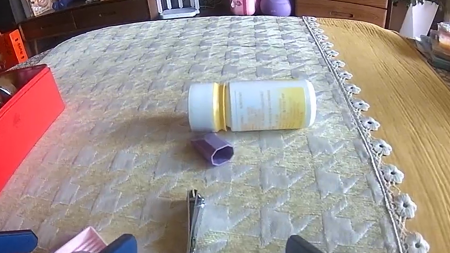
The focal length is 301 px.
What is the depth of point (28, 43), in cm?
190.3
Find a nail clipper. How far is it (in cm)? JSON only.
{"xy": [194, 226], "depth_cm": 19.5}
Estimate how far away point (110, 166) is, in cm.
25.8
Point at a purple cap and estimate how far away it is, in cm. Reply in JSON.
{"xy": [213, 149], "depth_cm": 23.5}
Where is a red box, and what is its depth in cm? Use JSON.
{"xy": [5, 140], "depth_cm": 25.2}
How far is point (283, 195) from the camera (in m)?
0.217
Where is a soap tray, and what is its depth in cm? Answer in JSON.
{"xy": [80, 245], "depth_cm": 19.4}
